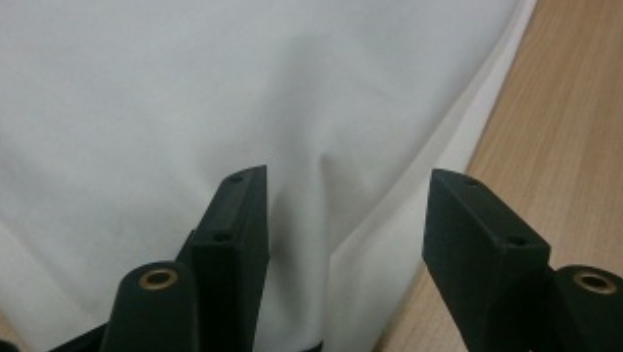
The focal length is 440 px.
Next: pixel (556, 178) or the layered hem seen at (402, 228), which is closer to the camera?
The layered hem seen at (402, 228).

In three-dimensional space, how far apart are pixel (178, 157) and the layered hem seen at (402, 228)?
66 millimetres.

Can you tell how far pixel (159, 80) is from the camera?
153 millimetres.

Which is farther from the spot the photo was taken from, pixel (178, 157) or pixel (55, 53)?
Pixel (55, 53).

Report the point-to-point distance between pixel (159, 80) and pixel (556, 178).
143 millimetres.

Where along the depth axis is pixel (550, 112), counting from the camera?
173 millimetres.

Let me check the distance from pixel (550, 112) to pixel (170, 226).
148 millimetres.

